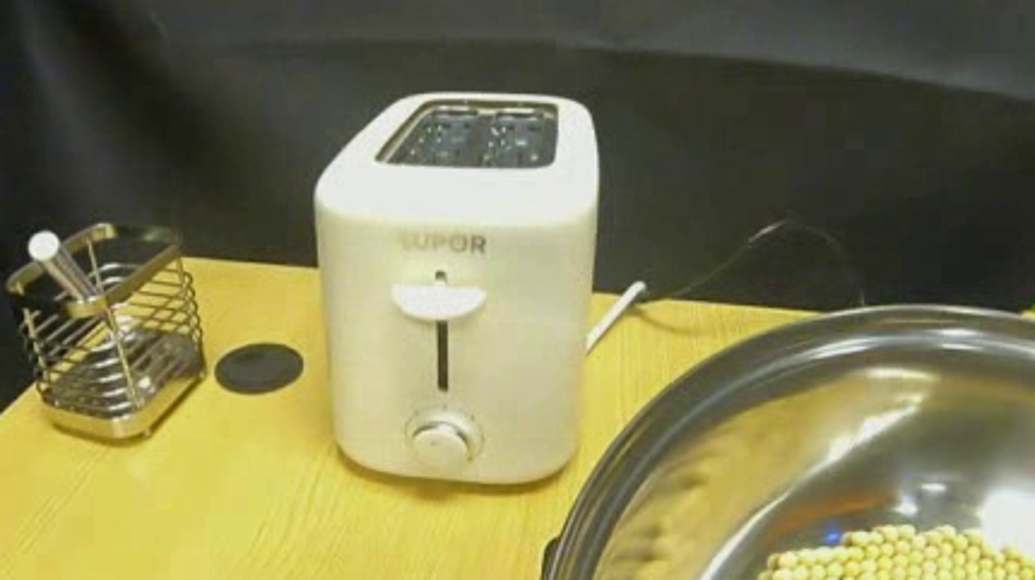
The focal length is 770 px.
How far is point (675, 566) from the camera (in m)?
0.204
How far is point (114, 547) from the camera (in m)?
0.304
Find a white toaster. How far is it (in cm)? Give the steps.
Location: (463, 186)
Endpoints: (321, 279), (590, 293)
Apparent size = sqrt((590 - 321)^2 + (293 - 279)^2) = 269 px
Physical size ≈ 11.3 cm
Distance = focal length * physical size / apparent size = 770 * 11.3 / 269 = 32.3 cm
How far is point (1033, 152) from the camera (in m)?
0.538
